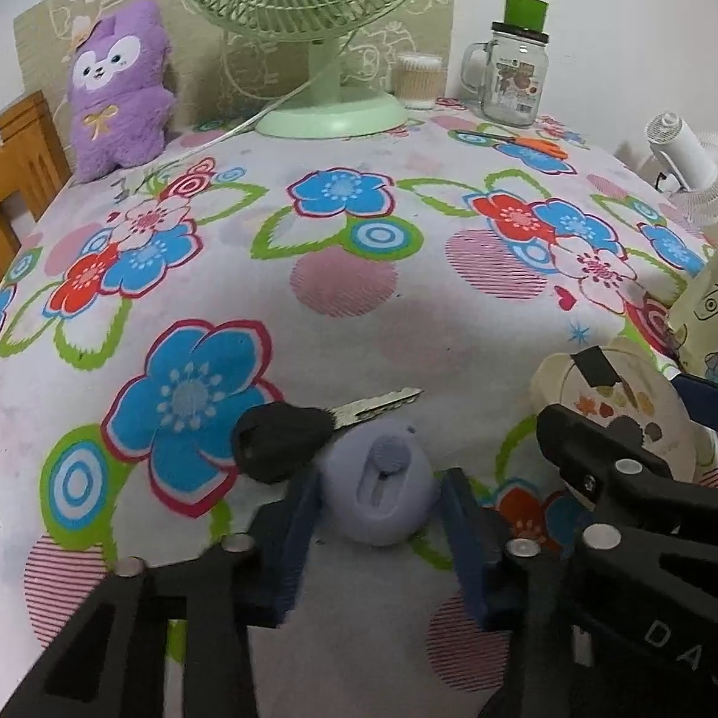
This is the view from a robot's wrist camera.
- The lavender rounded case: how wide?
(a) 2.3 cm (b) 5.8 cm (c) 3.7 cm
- (c)
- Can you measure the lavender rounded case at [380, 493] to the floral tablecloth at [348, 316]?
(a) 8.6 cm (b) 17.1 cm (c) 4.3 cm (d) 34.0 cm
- (a)
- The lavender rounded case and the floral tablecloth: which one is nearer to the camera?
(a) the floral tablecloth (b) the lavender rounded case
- (b)
